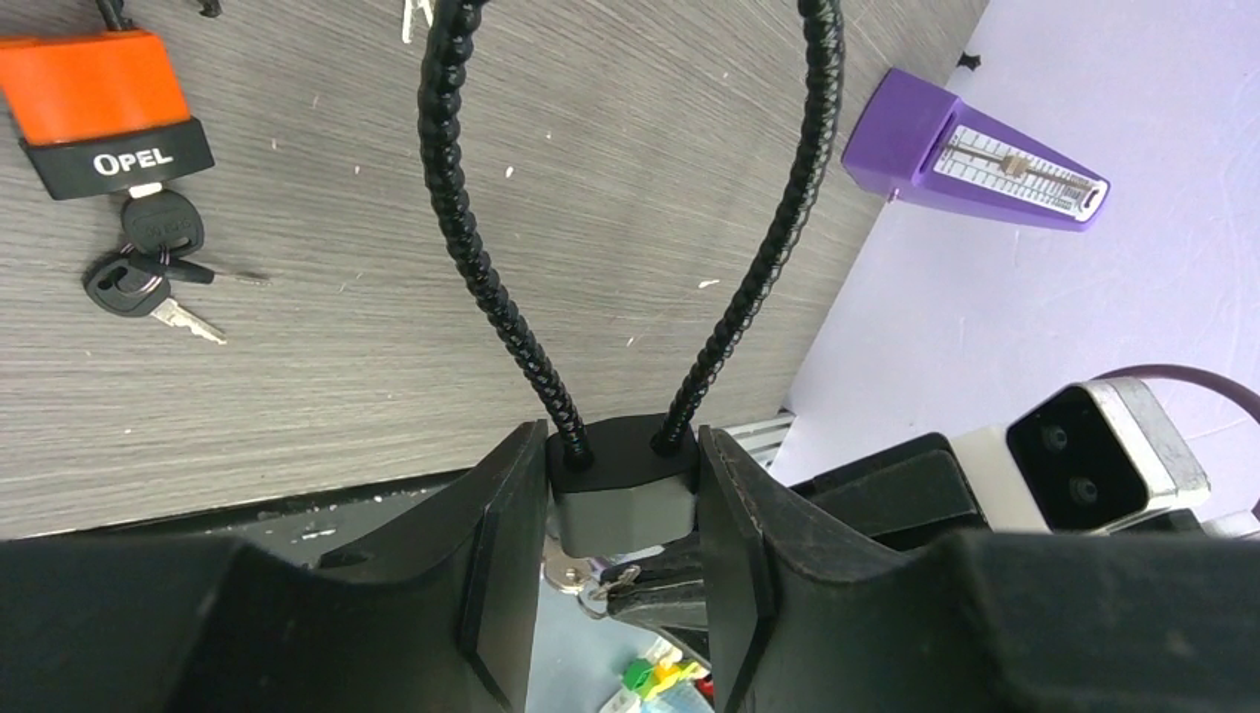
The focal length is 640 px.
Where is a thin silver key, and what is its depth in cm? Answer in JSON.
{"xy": [168, 312], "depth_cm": 24.5}
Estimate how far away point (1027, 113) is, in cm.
66.8
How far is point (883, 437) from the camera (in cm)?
76.8
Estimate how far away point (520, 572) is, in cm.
10.3
